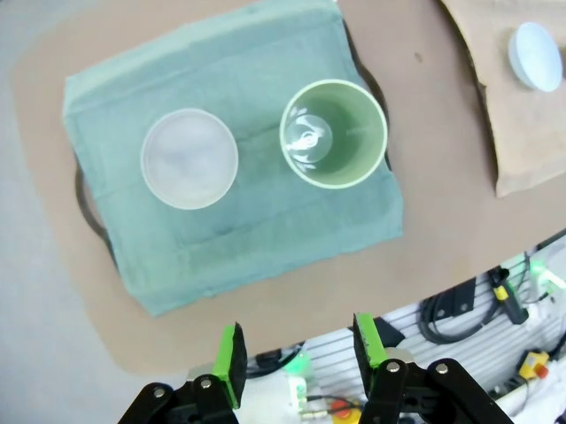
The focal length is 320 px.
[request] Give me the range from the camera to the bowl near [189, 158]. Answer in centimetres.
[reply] 37.9 centimetres
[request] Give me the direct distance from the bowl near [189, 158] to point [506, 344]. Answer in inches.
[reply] 33.8 inches
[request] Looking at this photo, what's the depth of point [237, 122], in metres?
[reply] 0.382 metres
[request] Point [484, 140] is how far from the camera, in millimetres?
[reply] 459 millimetres
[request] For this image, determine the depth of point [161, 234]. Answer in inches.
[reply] 15.5 inches
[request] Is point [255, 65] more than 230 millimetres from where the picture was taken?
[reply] yes
